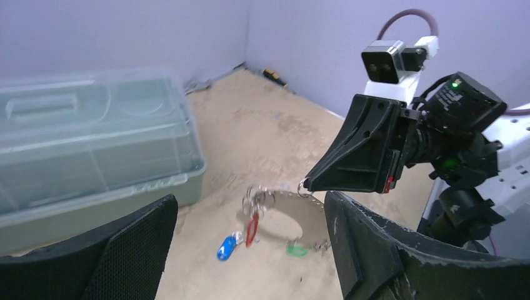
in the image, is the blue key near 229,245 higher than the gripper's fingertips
no
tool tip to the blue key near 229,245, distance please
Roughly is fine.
37 centimetres
